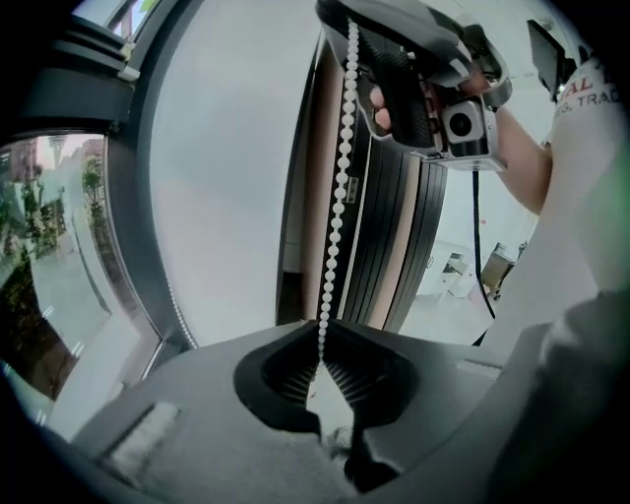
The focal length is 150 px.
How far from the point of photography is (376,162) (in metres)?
0.34

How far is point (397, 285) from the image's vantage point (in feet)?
1.77

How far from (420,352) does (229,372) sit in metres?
0.09

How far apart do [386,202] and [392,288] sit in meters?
0.34

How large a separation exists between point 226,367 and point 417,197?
0.54 metres

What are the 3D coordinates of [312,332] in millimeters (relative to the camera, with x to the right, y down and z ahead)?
(-2, 56, 92)

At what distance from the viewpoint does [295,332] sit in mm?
85

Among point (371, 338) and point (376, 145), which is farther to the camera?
point (376, 145)

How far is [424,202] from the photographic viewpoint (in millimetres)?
403

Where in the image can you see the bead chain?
(341, 198)

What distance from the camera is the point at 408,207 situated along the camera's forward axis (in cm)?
40.8

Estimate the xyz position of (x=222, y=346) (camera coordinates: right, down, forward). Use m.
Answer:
(-0.051, 0.053, 0.065)

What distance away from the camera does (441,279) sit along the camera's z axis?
129.0 cm

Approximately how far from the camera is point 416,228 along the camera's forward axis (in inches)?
17.38

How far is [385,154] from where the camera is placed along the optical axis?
0.33m

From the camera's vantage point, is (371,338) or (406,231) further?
(406,231)

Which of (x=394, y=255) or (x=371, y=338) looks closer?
(x=371, y=338)

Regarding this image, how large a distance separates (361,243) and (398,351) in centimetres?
40.5
